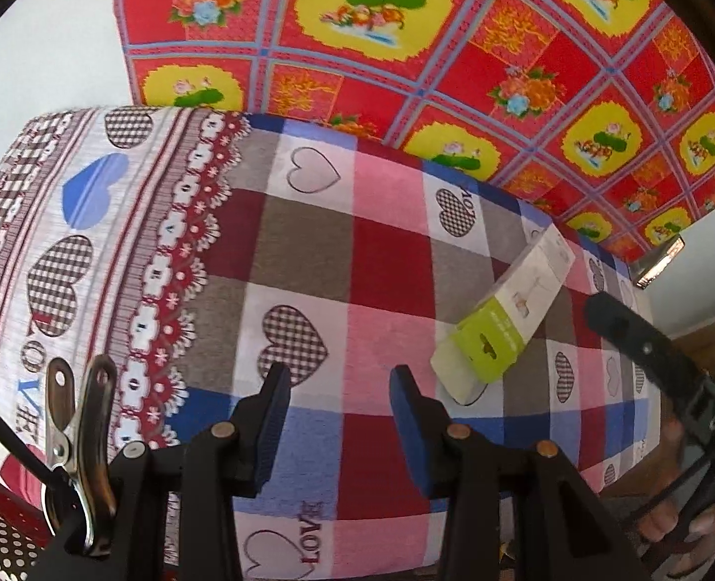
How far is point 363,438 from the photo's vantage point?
194 millimetres

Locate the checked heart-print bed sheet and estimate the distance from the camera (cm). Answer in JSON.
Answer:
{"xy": [299, 252], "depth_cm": 22.8}

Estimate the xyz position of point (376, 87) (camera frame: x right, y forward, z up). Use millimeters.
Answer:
(21, 241, 191)

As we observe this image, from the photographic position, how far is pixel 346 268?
0.776 ft

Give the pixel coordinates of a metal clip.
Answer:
(82, 431)

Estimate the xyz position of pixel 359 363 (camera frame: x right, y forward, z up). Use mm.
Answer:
(2, 213, -52)

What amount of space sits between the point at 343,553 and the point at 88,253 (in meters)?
0.30

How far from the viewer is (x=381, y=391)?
0.692ft

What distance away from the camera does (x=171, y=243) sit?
0.20 meters

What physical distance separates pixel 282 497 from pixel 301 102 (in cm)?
33.7

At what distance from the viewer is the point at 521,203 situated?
35.4 cm

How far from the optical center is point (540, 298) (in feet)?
0.81

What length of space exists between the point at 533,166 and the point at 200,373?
0.40m

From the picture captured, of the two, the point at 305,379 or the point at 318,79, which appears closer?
the point at 305,379

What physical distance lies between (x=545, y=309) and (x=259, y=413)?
0.26 metres

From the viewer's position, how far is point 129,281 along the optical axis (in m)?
0.18

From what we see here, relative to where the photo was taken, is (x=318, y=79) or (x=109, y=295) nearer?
(x=109, y=295)

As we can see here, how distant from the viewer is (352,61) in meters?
0.21

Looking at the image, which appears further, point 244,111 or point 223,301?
point 244,111
